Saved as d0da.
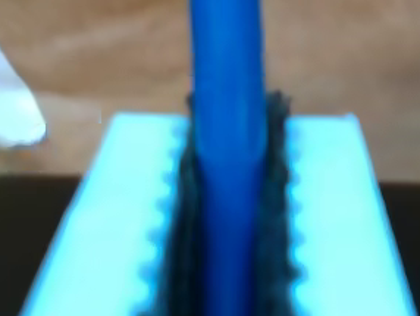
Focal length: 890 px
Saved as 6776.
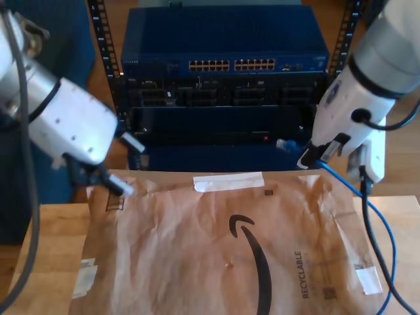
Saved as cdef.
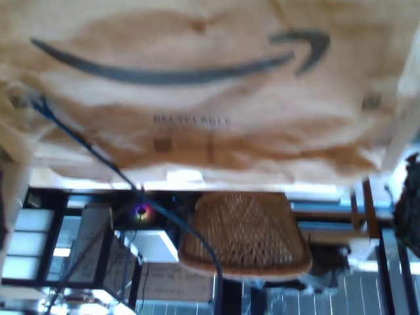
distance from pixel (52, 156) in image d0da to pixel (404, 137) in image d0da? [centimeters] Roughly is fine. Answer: 17
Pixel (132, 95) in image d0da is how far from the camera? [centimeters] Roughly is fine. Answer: 42
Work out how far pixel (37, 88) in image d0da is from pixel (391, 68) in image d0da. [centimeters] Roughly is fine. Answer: 16
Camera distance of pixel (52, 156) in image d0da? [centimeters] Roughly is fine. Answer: 45
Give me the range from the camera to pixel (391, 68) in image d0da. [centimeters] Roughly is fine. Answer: 40
